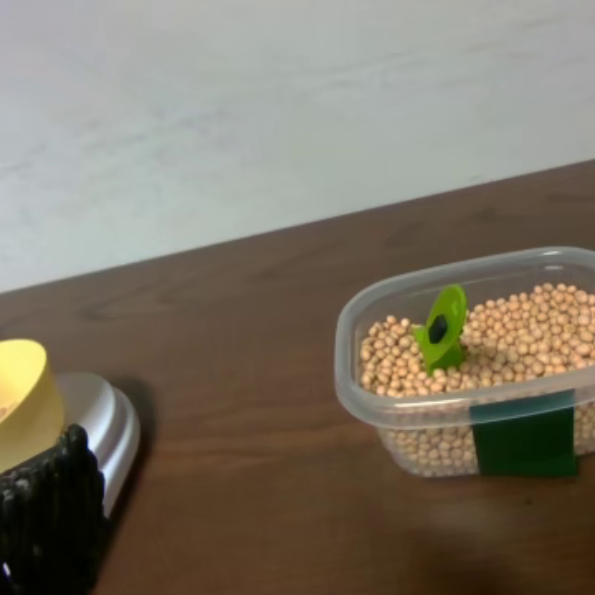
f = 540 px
How far does the white scale at [96, 405] sit from the gripper fingertips in m? Digits only. -> 0.314
